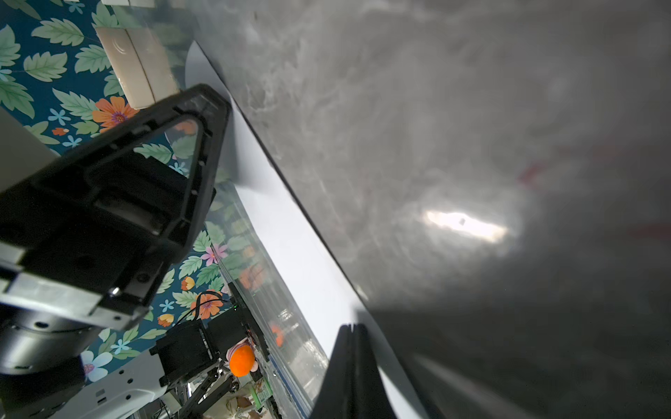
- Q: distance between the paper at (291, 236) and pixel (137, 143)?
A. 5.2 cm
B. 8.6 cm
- B
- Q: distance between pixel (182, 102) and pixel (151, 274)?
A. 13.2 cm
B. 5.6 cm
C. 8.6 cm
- C
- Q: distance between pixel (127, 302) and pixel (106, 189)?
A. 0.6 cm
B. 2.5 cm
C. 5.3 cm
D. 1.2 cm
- C
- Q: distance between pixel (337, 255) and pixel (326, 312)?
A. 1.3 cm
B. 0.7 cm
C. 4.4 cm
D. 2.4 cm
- C
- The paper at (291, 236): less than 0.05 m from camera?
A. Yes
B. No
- B
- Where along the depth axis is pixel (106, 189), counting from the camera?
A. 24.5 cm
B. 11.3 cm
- B
